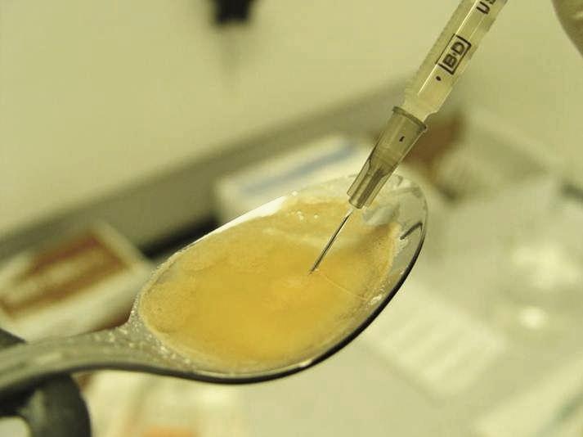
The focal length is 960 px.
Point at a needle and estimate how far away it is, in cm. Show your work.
Location: (331, 241)
Edges: (310, 272), (352, 208)
Size in the image = √((352 - 310)² + (272 - 208)²) = 77 px
Real size ≈ 1.3 cm
Depth = focal length · real size / size in the image = 960 · 1.3 / 77 = 16.2 cm
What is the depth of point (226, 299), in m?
0.150
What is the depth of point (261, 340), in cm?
14.5
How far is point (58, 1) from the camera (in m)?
0.218
